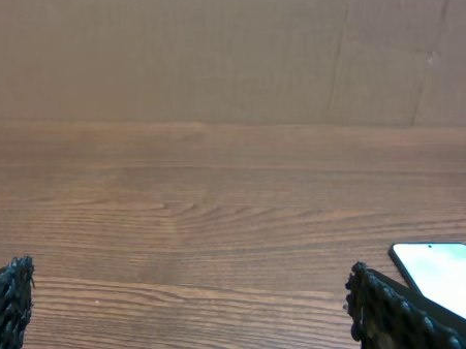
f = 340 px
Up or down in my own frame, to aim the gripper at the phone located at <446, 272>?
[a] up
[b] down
[b]

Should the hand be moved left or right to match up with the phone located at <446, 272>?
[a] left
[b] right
[b]

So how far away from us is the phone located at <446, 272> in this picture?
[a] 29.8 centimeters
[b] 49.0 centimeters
[a]

